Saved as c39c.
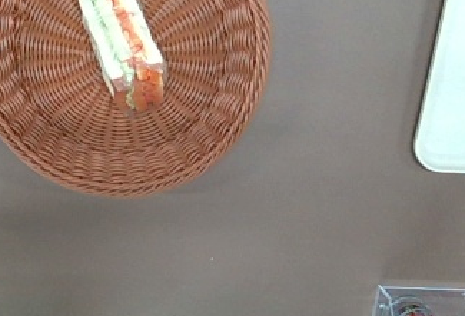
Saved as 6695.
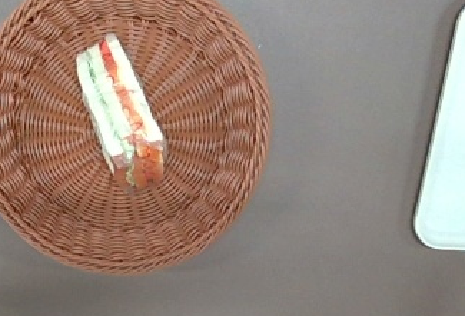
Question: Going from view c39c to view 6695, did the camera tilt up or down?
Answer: up

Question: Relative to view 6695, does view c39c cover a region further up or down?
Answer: down

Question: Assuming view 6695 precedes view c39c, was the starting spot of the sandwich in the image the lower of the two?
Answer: yes

